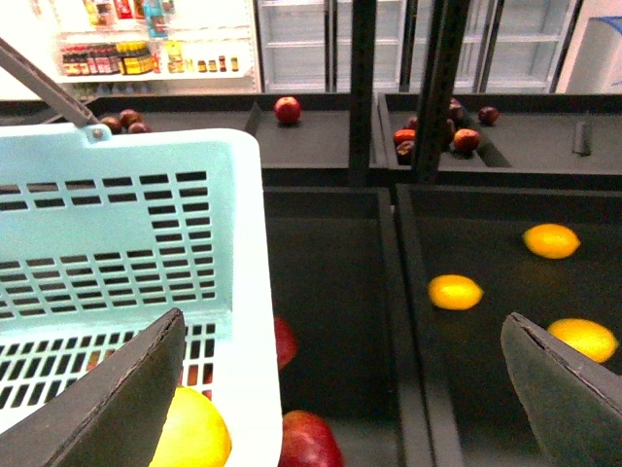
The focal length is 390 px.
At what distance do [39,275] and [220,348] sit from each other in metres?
0.186

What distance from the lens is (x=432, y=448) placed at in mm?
369

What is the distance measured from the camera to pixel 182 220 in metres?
0.342

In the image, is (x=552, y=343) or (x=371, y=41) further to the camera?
(x=371, y=41)

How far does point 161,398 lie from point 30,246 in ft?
1.115

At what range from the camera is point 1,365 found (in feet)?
1.199

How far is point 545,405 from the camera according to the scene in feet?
0.274

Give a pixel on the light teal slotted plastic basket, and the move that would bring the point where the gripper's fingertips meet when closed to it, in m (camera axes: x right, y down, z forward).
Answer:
(239, 291), offset (-0.047, 0.006, 0.108)

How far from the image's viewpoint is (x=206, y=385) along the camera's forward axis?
34.2 centimetres

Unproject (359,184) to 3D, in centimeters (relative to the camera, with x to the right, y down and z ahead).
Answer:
(10.7, -12.1, 87.1)

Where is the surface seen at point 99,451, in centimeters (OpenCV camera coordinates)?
(-3.7, 3.7, 6.6)

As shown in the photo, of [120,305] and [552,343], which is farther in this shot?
[120,305]

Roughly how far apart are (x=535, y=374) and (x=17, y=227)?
0.395m

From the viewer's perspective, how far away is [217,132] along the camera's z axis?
0.312 meters

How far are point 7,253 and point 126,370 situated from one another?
35.7 cm

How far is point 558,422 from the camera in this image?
0.080 m

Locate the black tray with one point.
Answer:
(487, 224)

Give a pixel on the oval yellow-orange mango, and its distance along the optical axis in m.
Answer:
[454,291], 0.609 m

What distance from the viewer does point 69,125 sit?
0.960 ft

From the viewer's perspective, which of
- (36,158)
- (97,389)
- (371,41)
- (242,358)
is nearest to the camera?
(97,389)
